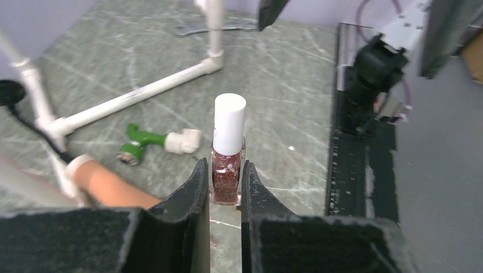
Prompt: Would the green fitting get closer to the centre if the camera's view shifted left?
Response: Yes

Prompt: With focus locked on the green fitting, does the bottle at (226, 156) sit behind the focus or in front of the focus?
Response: In front of the focus

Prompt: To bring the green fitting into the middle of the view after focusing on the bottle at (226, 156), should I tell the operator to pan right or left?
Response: Left

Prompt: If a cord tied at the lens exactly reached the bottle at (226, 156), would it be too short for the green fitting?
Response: Yes

